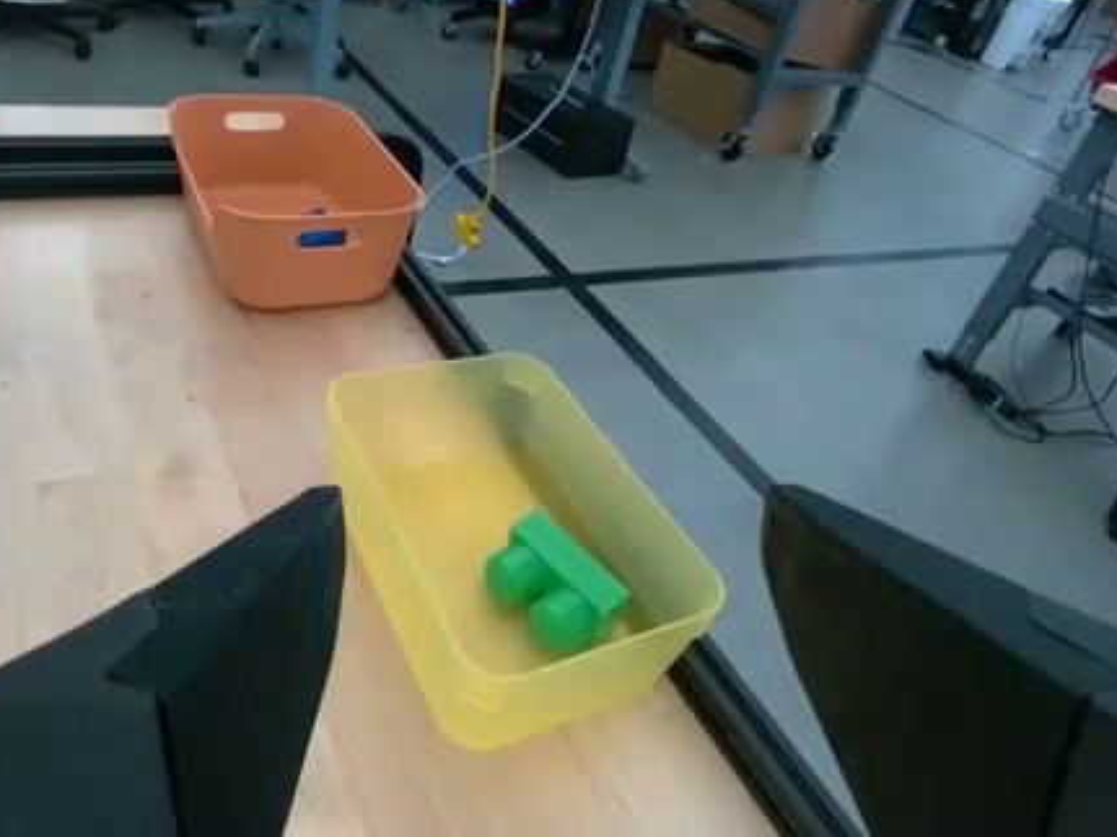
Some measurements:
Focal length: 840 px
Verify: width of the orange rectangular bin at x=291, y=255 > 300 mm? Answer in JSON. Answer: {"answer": false}
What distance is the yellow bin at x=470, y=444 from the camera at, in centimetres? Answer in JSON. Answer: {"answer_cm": 47.9}
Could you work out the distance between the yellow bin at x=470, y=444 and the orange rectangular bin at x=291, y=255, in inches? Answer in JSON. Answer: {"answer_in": 6.7}
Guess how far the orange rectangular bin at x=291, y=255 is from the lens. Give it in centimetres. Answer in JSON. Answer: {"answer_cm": 53.3}
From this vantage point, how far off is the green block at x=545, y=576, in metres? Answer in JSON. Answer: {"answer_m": 0.395}
